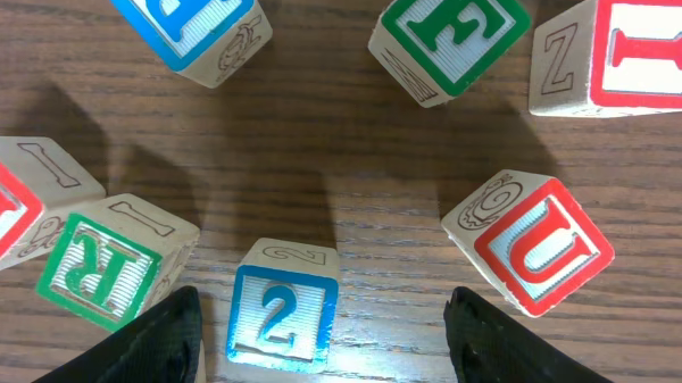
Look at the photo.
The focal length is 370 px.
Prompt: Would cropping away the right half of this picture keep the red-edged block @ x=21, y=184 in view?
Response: yes

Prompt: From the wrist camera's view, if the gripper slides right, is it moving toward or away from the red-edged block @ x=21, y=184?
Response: away from

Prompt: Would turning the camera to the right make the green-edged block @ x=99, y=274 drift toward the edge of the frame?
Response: yes

